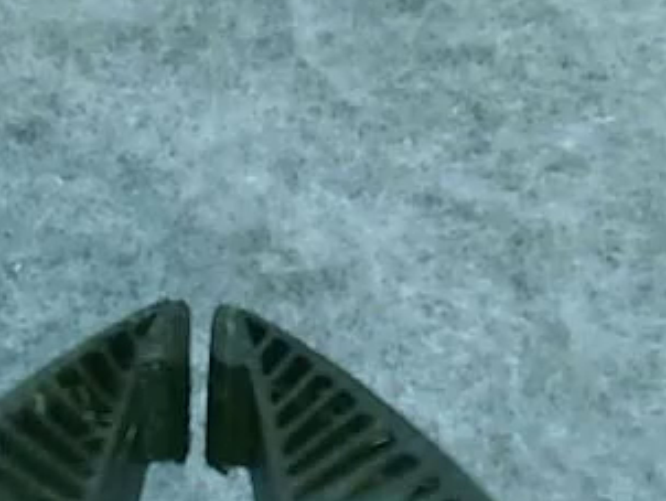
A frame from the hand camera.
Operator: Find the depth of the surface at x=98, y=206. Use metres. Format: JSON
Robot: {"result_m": 0.15}
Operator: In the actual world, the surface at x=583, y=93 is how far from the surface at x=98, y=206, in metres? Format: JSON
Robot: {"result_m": 0.08}
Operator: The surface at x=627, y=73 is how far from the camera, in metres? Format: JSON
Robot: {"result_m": 0.15}
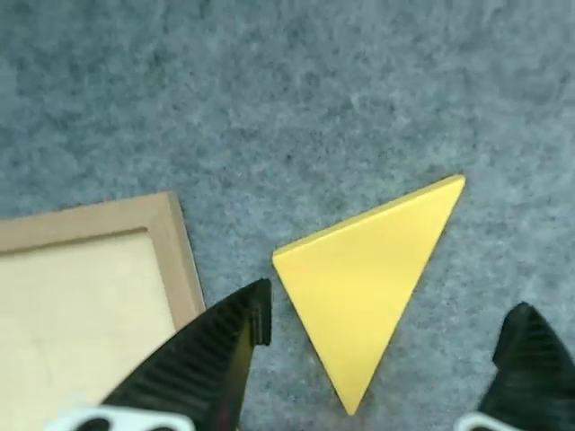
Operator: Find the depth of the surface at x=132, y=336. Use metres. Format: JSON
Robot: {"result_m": 0.16}
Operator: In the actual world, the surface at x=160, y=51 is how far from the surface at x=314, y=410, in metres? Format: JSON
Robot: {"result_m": 0.14}
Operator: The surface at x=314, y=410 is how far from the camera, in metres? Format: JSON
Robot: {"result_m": 0.16}
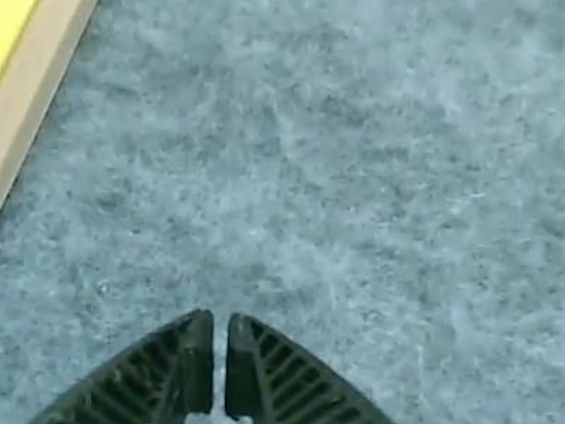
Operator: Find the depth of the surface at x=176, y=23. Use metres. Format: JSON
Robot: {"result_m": 0.16}
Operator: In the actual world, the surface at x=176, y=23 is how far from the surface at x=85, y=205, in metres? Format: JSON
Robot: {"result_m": 0.05}
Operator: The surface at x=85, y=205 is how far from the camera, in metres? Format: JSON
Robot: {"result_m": 0.15}
